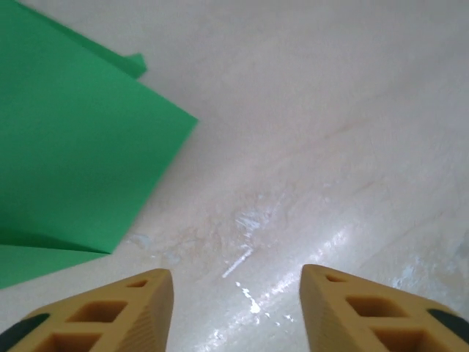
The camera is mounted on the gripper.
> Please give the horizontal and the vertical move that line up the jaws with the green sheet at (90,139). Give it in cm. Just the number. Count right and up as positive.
(-7.6, 2.3)
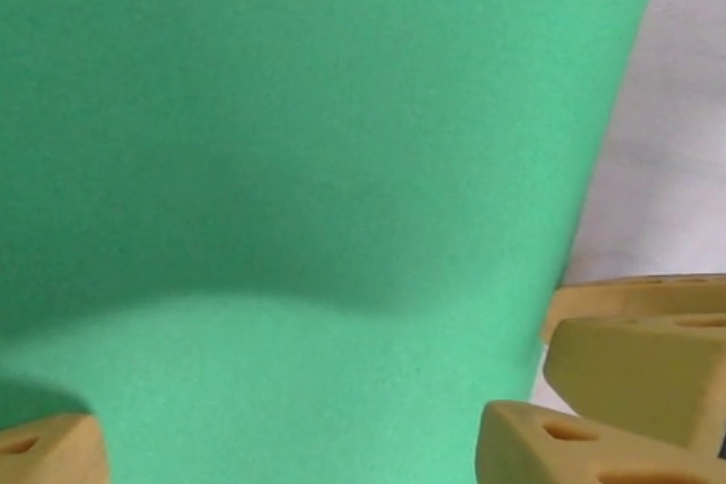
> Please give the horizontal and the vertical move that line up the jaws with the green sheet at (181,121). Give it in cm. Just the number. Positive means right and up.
(-1.4, 4.3)
